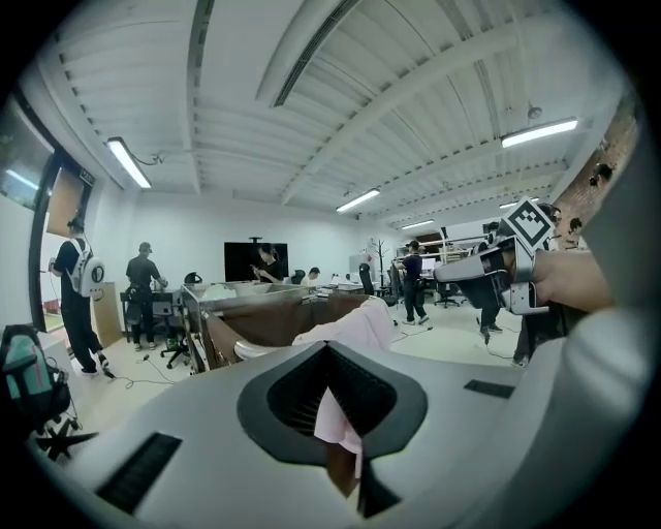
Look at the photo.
Q1. At what distance from the camera does pixel (186,263) appear?
[A] 2.3 m
[B] 1.5 m
A1. A

Q2. Please compare pixel (241,304) and pixel (272,169) and say which is nearer to the camera.
[A] pixel (241,304)
[B] pixel (272,169)
A2. A

Q3. Can you tell if pixel (444,207) is more than 9 m away from the camera?
[A] Yes
[B] No
A3. B

Q4. Length of the straight line joining pixel (273,316) and pixel (272,169)?
[A] 2.7 m
[B] 1.3 m
A4. A

Q5. Estimate the camera's range to pixel (331,230).
[A] 11.6 m
[B] 4.2 m
[C] 2.5 m
[D] 7.0 m
A5. B

Q6. What depth would a depth sensor at the camera report for pixel (273,316)?
[A] 0.7 m
[B] 0.5 m
A6. B

Q7. From pixel (241,304), how far is pixel (348,279)?
[A] 9.2 m
[B] 3.8 m
[C] 5.9 m
A7. B

Q8. Let me know the depth of pixel (348,279).
[A] 1.9 m
[B] 4.1 m
A8. B

